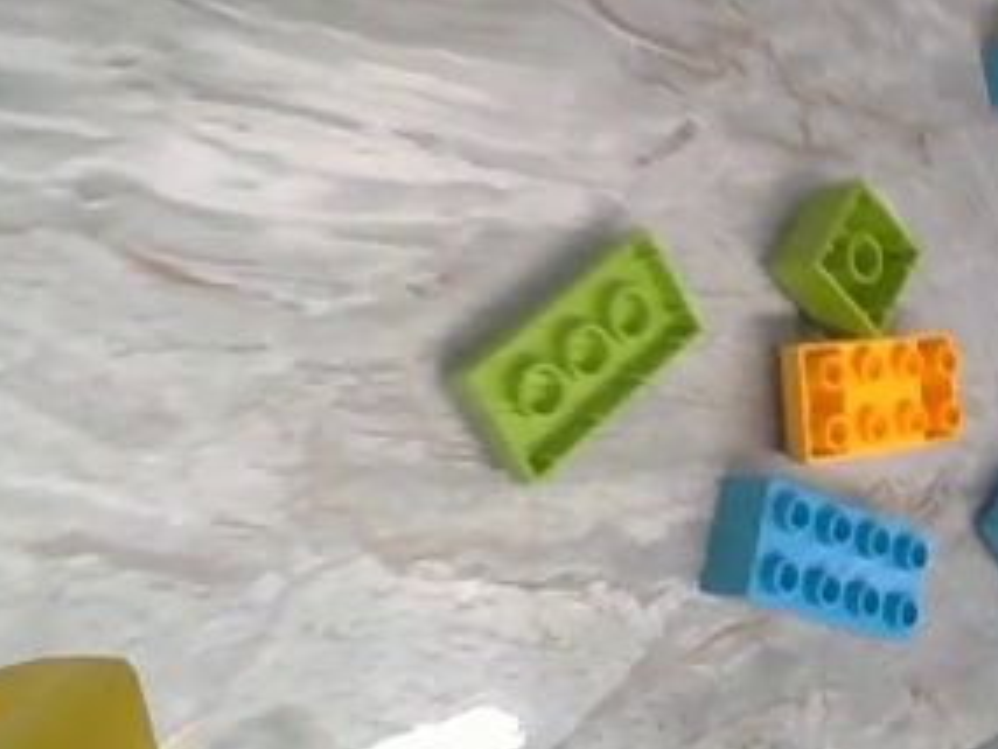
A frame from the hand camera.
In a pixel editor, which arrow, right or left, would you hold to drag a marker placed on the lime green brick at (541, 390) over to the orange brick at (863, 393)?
right
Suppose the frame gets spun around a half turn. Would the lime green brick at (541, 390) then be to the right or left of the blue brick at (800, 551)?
right
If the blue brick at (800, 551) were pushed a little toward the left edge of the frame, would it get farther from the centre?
no
